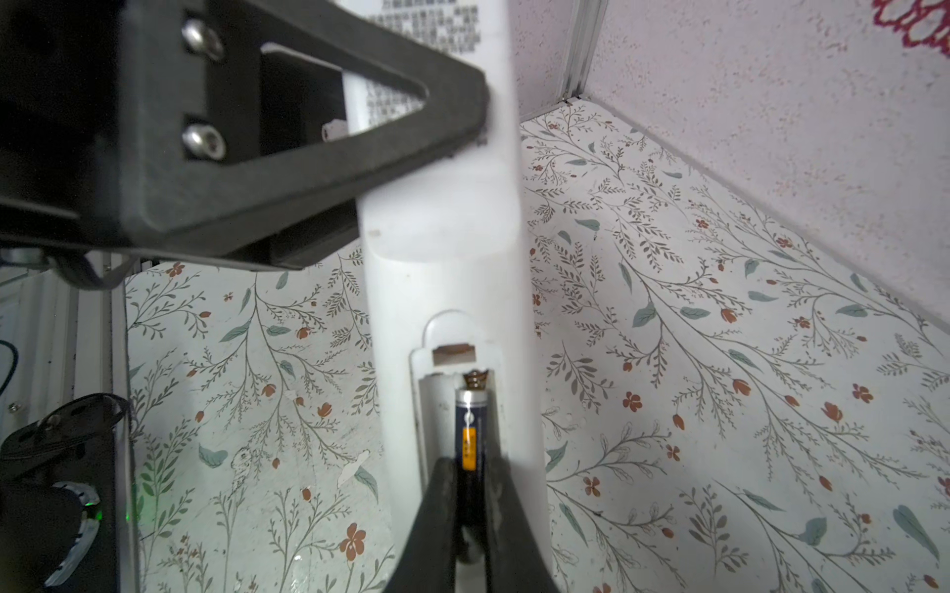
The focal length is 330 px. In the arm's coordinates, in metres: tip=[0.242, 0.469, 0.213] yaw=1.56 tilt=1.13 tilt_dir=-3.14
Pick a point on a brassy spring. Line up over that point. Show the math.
Brassy spring: at (475, 379)
Going straight down, the gripper lands at: (468, 477)
Error right in the picture ~ 0.003 m
Error up in the picture ~ 0.020 m
Picture right, in the arm's axes = (cos(yaw), sin(yaw)) = (cos(1.56), sin(1.56)) = (0.011, 1.000)
Picture up, in the arm's axes = (-sin(yaw), cos(yaw)) = (-1.000, 0.011)
Move = error right * picture right + error up * picture up = 0.003 * (0.011, 1.000) + 0.020 * (-1.000, 0.011) = (-0.020, 0.003) m
Goal = tip + move = (0.242, 0.469) + (-0.020, 0.003) = (0.222, 0.472) m
Distance to move = sqrt((-0.020)**2 + 0.003**2) = 0.02022 m
Lined up to begin with (within 0.02 m)? 0.02022 >= 0.02, so no
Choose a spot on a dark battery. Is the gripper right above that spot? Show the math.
Dark battery: at (470, 431)
Going straight down, the gripper lands at: (468, 477)
Error right in the picture ~ 0.001 m
Error up in the picture ~ 0.008 m
Picture right, in the arm's axes = (cos(yaw), sin(yaw)) = (cos(1.56), sin(1.56)) = (0.011, 1.000)
Picture up, in the arm's axes = (-sin(yaw), cos(yaw)) = (-1.000, 0.011)
Move = error right * picture right + error up * picture up = 0.001 * (0.011, 1.000) + 0.008 * (-1.000, 0.011) = (-0.008, 0.001) m
Goal = tip + move = (0.242, 0.469) + (-0.008, 0.001) = (0.234, 0.470) m
Distance to move = sqrt((-0.008)**2 + 0.001**2) = 0.008 m
Lined up (within 0.02 m)? 0.008 < 0.02, so yes
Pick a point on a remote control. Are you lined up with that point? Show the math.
Remote control: at (447, 257)
Going straight down, the gripper lands at: (468, 477)
Error right in the picture ~ -0.004 m
Error up in the picture ~ 0.042 m
Picture right, in the arm's axes = (cos(yaw), sin(yaw)) = (cos(1.56), sin(1.56)) = (0.011, 1.000)
Picture up, in the arm's axes = (-sin(yaw), cos(yaw)) = (-1.000, 0.011)
Move = error right * picture right + error up * picture up = -0.004 * (0.011, 1.000) + 0.042 * (-1.000, 0.011) = (-0.042, -0.004) m
Goal = tip + move = (0.242, 0.469) + (-0.042, -0.004) = (0.200, 0.465) m
Distance to move = sqrt((-0.042)**2 + (-0.004)**2) = 0.042 m
Lined up (within 0.02 m)? 0.042 >= 0.02, so no
